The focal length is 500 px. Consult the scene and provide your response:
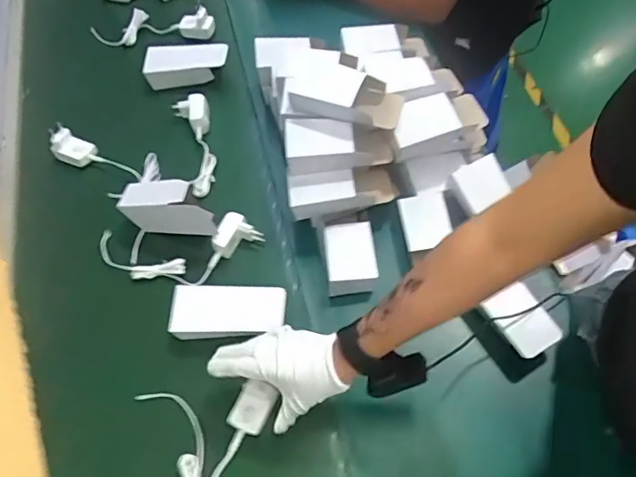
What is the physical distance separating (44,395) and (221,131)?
45.9 cm

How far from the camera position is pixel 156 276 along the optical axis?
2.407 feet

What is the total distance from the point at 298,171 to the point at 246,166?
0.536ft

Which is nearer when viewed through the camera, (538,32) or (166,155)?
(166,155)

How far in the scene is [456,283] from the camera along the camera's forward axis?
1.425 ft

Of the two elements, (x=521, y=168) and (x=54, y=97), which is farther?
(x=521, y=168)

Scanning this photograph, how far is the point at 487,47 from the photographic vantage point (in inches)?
49.82

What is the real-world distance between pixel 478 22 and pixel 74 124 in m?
0.847

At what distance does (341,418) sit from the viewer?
62.8 cm

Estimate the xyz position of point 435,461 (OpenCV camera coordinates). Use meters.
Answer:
(0.148, 0.280, 0.610)

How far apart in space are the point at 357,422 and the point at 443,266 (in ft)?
0.968

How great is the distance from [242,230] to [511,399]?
43.4cm

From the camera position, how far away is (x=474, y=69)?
125.8 centimetres

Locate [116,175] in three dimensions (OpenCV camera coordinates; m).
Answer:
(-0.322, -0.100, 0.832)

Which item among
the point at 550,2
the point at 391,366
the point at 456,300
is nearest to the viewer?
the point at 456,300

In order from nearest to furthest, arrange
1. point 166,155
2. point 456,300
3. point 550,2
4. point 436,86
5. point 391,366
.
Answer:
point 456,300 → point 391,366 → point 436,86 → point 166,155 → point 550,2

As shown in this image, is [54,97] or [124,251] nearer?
[124,251]

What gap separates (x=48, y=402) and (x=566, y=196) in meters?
0.628

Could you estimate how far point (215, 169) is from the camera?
835mm

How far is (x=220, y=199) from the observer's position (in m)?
0.810

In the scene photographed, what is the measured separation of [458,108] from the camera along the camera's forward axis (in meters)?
0.706

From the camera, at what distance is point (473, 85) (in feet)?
4.153

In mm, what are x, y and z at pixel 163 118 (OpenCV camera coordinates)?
(-259, -202, 873)
